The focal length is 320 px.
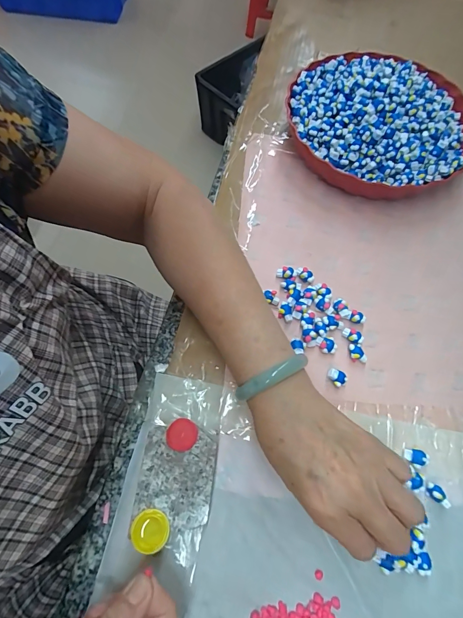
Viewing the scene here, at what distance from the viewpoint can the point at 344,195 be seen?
415 millimetres

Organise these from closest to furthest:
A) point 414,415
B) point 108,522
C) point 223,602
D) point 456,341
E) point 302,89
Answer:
point 223,602 < point 108,522 < point 414,415 < point 456,341 < point 302,89

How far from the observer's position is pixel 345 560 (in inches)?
9.93

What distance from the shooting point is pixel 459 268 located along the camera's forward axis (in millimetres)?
375

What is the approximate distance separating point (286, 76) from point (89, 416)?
57.2 centimetres

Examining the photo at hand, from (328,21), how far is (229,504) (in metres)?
0.86

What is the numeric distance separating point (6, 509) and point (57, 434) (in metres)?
0.05

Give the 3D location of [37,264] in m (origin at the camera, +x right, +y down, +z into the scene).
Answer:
(-0.130, -0.030, 0.223)

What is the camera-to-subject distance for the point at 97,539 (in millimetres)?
267

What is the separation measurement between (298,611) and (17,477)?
0.750 ft

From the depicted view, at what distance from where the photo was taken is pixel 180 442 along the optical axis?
27.1 centimetres

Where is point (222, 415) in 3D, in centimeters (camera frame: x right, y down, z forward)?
(-0.8, 10.0, 29.9)

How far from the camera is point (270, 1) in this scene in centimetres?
208.7

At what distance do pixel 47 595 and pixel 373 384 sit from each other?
377 millimetres

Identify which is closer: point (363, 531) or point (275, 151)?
point (363, 531)

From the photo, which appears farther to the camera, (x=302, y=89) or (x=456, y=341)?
(x=302, y=89)

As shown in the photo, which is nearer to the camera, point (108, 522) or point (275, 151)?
point (108, 522)

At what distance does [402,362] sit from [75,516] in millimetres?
358

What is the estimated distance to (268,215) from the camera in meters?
0.40

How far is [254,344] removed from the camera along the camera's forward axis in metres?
0.25

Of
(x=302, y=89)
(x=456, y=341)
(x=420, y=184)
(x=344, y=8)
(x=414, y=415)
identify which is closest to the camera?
(x=414, y=415)

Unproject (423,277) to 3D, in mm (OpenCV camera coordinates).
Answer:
(228, -38, 370)

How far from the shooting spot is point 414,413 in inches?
11.84
